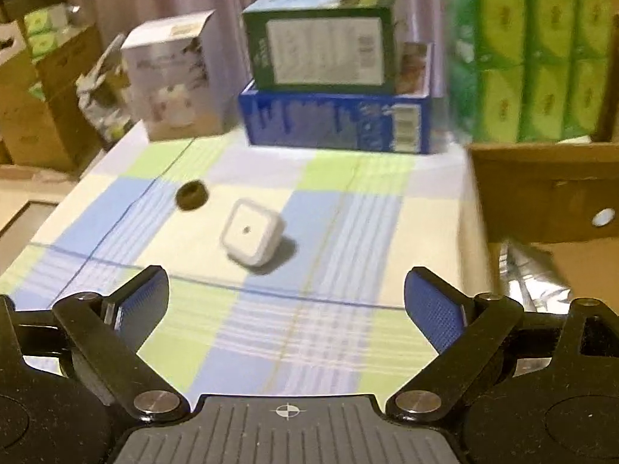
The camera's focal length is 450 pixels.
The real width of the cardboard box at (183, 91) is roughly 15.7cm.
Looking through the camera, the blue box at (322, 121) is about 61.0cm away.
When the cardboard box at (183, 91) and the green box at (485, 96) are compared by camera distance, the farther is the cardboard box.
